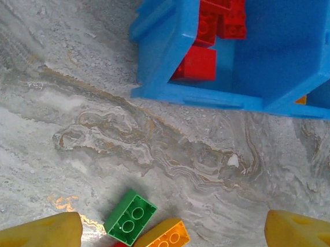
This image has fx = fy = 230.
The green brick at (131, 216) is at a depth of 23.2 cm.
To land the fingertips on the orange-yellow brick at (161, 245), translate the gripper 1.1 cm to the left, 14.9 cm down and 11.1 cm forward.
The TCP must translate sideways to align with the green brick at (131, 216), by 4.2 cm to the left.
